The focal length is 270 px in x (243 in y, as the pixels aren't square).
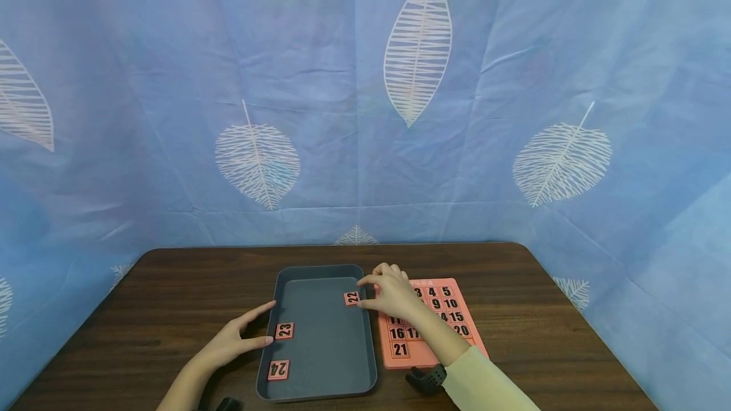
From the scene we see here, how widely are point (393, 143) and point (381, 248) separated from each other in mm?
319

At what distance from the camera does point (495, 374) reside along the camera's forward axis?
0.373 m

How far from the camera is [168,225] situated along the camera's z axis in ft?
2.119

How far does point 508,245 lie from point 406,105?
53.0 centimetres

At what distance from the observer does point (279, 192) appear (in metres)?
0.616

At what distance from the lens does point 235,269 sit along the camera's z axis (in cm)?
65.2

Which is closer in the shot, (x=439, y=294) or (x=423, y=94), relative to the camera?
(x=423, y=94)

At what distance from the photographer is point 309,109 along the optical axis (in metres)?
0.489

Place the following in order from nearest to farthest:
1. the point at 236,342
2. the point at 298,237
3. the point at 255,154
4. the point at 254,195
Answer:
the point at 236,342
the point at 255,154
the point at 254,195
the point at 298,237

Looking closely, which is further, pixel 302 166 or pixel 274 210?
pixel 274 210

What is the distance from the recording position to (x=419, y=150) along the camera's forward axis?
55.8 centimetres

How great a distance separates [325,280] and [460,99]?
1.606 ft

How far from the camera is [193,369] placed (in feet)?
1.311

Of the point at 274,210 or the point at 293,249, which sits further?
the point at 293,249

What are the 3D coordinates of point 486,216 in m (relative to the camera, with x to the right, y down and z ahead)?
(0.331, 0.029, 0.695)

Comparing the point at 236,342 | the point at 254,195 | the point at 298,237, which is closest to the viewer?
the point at 236,342

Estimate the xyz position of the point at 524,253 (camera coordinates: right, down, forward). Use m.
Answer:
(0.444, 0.138, 0.721)

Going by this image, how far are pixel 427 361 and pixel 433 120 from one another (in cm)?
48.1

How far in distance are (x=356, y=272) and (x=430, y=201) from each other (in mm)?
255

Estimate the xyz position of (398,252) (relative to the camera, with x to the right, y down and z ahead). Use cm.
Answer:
(10.6, 13.2, 69.6)

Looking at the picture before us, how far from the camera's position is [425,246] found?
2.390 feet

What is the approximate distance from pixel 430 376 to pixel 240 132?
555 mm

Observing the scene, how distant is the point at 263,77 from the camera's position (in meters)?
0.450
